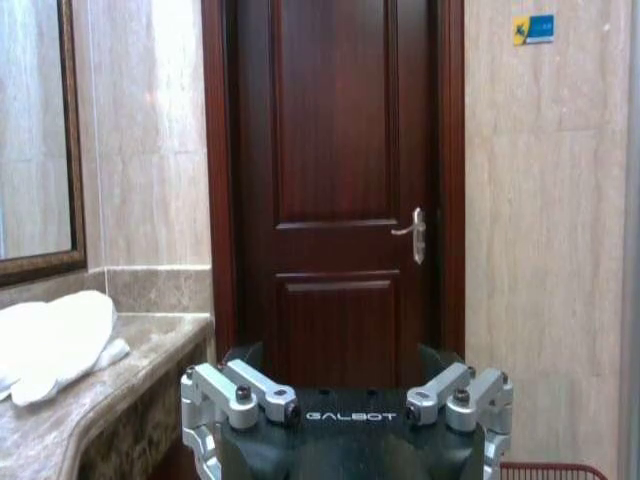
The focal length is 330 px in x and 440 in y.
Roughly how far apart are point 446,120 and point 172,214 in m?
0.904

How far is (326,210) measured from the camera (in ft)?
3.720

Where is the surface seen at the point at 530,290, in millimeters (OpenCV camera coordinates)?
(661, 117, 1024)

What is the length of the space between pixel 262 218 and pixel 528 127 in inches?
34.95

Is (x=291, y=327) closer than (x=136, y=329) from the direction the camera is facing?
No

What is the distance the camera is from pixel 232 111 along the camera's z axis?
41.65 inches

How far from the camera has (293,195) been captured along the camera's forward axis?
3.730 feet

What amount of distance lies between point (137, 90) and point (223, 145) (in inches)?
12.84

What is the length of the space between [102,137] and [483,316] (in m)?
1.313

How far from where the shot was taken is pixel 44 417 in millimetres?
540

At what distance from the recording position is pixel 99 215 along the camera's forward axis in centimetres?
106.7

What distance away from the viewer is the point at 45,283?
0.859 meters

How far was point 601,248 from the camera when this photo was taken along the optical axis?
1.014 metres

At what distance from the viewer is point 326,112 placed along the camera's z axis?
1118mm

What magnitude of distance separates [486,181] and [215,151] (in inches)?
33.61

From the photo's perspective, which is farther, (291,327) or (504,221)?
(291,327)

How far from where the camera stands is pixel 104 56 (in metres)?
1.059

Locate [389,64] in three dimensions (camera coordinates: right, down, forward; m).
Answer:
(0.227, -0.450, 1.100)

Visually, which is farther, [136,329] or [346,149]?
[346,149]

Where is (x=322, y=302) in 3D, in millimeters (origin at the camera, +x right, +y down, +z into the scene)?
(-1, 162, 1150)

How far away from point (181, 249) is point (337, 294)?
1.757 feet
